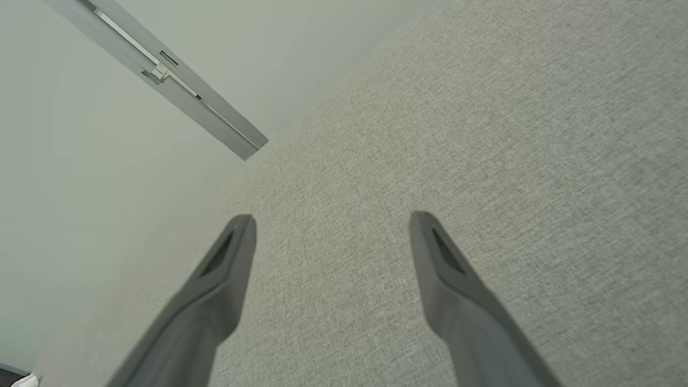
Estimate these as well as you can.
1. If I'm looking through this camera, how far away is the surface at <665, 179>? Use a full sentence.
The range from the camera to the surface at <665, 179> is 15.8 cm.
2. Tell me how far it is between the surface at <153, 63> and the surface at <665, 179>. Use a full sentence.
The surface at <153, 63> and the surface at <665, 179> are 73.7 cm apart.
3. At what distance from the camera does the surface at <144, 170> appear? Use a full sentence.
The camera sees the surface at <144, 170> at a depth of 78.8 cm.
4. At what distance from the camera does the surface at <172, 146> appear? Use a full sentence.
The z-distance from the camera to the surface at <172, 146> is 77.1 cm.
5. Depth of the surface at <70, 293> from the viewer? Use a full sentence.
Measured from the camera, the surface at <70, 293> is 93.3 cm away.
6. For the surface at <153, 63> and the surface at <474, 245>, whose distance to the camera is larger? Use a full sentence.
Comparing the surface at <474, 245> and the surface at <153, 63>, the more distant object is the surface at <153, 63>.
